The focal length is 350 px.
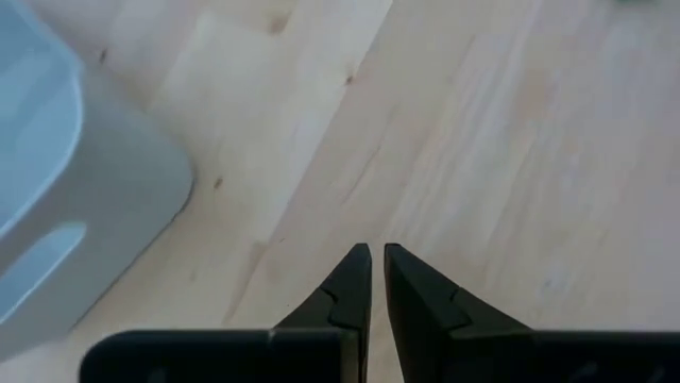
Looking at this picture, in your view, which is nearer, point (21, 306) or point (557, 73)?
point (21, 306)

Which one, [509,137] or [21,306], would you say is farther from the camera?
[509,137]

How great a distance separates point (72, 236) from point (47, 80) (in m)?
0.120

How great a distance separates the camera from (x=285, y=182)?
17.0 cm

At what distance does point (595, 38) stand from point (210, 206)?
0.209m

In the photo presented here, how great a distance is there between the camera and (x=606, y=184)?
159 mm

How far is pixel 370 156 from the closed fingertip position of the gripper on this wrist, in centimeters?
7.1

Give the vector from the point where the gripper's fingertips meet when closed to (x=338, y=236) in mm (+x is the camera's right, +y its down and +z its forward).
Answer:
(-12, 1, 55)

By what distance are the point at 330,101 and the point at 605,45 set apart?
0.139 metres

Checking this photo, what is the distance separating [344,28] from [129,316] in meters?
0.181

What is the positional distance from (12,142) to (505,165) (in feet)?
0.845

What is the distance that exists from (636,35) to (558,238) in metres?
0.110

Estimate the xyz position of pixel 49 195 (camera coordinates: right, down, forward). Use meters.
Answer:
(-0.081, 0.000, 0.093)

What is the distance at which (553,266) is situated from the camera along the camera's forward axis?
0.155 metres

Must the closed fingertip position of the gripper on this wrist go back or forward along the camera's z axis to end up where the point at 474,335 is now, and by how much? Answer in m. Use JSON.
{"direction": "back", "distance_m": 0.058}

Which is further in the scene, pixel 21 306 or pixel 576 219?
pixel 576 219

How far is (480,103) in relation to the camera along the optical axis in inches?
6.66

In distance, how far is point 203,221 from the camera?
17.0cm

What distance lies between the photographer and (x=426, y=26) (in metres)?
0.177

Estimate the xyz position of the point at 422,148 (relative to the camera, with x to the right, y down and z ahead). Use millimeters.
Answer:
(39, -23, 168)

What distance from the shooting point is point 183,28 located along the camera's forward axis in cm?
18.7

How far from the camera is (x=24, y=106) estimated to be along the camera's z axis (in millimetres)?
187

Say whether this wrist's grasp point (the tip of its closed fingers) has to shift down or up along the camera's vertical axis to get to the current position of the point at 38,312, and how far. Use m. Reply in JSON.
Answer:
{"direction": "down", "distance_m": 0.026}

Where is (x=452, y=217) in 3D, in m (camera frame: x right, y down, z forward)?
(0.051, 0.010, 0.162)

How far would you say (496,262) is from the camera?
15.8cm
